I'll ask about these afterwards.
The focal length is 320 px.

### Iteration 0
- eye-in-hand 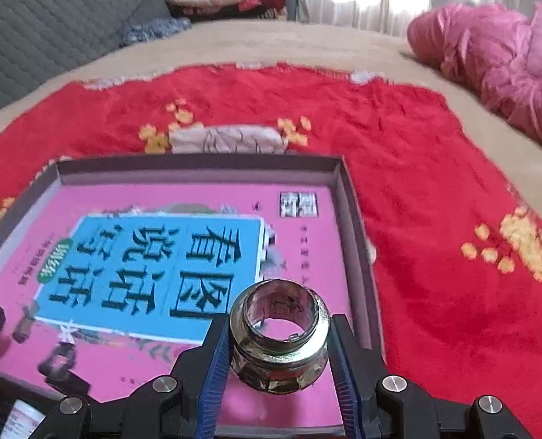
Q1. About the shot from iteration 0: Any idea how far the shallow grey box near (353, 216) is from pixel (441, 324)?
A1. roughly 9.9cm

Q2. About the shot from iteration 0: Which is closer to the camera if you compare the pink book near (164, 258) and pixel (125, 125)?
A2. the pink book near (164, 258)


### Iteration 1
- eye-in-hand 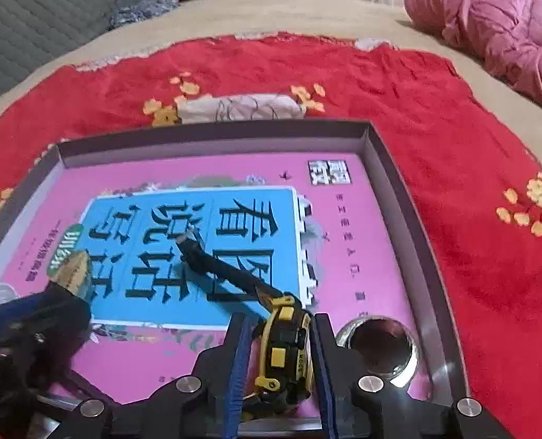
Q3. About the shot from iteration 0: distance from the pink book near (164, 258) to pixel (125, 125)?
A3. roughly 25.7cm

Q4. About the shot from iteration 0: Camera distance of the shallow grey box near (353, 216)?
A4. roughly 22.3cm

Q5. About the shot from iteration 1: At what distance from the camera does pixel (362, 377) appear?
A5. roughly 7.6cm

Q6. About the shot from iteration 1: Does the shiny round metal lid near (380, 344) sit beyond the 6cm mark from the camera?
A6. yes

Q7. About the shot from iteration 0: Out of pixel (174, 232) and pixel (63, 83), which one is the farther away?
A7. pixel (63, 83)

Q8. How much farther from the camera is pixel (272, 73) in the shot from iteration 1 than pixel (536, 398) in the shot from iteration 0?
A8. 29.8cm

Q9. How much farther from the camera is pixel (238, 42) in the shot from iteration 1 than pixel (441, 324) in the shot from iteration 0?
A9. 35.0cm

